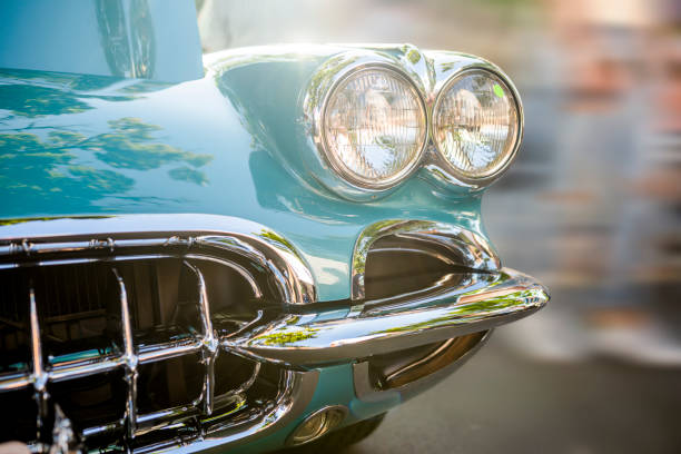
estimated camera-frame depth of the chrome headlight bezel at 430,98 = 921 mm.
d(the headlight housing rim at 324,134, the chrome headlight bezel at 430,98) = 148 mm.
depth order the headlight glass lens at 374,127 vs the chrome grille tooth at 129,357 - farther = The headlight glass lens.
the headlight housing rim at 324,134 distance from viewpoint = 870 mm.
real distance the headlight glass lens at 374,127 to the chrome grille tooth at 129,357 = 381 mm.
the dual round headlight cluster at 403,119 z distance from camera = 905 mm.
